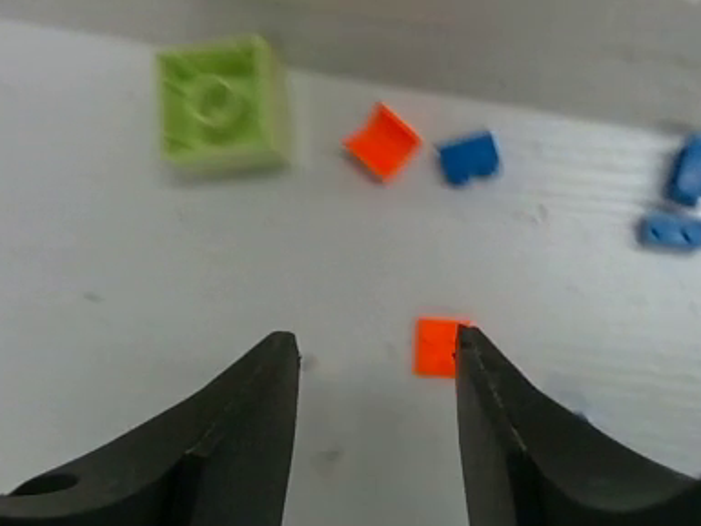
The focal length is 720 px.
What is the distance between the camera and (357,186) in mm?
209

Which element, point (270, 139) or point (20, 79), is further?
point (20, 79)

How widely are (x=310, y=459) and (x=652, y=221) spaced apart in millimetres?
115

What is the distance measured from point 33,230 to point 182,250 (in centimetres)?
5.0

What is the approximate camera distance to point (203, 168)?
8.19 inches

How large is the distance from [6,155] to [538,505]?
219 mm

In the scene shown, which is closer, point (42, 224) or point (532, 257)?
point (532, 257)

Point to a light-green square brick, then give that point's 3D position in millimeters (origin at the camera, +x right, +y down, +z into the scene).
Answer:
(226, 101), at (-34, -44, 199)

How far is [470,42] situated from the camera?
0.675 ft

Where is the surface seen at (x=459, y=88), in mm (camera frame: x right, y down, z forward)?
(32, -50, 206)

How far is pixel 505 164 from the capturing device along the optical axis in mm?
201

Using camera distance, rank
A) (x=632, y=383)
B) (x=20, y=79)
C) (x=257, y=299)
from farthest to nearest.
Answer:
(x=20, y=79), (x=257, y=299), (x=632, y=383)

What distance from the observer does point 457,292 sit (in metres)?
0.201

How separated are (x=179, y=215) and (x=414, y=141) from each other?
74 millimetres

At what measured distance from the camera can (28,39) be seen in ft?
0.770

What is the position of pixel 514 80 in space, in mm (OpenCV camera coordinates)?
(47, -52, 203)

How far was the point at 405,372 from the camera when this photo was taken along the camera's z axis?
202mm

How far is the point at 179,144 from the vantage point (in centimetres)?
20.0
